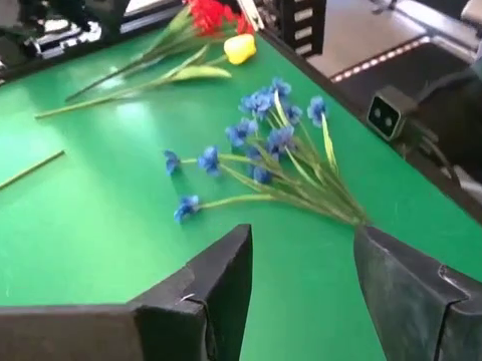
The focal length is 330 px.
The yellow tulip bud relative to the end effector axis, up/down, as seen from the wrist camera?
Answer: 81 mm up
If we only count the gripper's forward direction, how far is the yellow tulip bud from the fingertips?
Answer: 436 mm
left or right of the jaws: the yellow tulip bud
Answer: left
